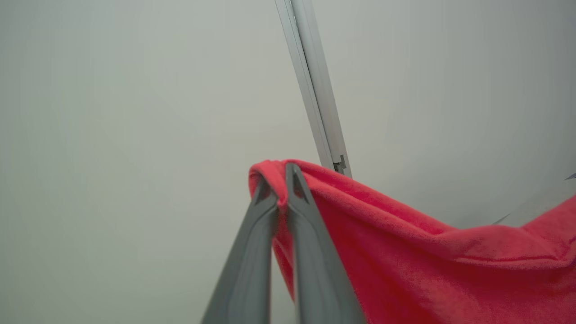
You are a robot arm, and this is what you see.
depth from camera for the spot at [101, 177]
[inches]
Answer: 14.4
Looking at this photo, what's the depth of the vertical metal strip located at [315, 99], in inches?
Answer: 17.3
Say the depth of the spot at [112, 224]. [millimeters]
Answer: 382
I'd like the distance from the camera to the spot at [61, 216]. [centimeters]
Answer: 35.9
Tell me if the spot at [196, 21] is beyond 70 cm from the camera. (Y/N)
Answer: N
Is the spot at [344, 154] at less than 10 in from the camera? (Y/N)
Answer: N
